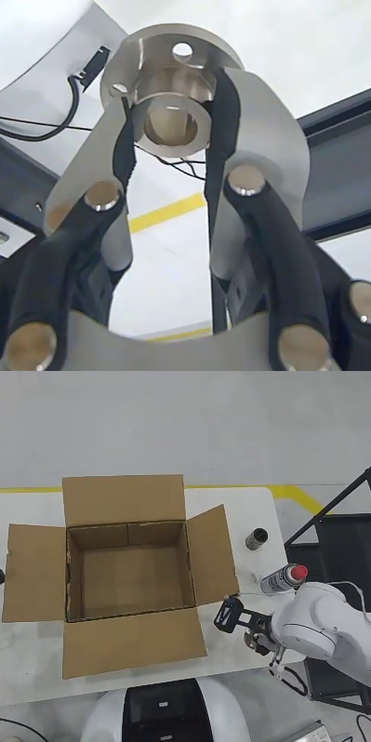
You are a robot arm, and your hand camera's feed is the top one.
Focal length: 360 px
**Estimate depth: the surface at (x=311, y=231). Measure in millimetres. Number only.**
1005

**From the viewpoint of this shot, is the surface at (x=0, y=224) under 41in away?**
no

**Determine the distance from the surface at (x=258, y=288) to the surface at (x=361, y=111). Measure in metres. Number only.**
0.666

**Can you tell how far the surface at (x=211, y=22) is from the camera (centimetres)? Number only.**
28.1

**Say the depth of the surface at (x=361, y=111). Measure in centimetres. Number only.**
65.0

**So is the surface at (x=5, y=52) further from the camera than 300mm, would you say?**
yes

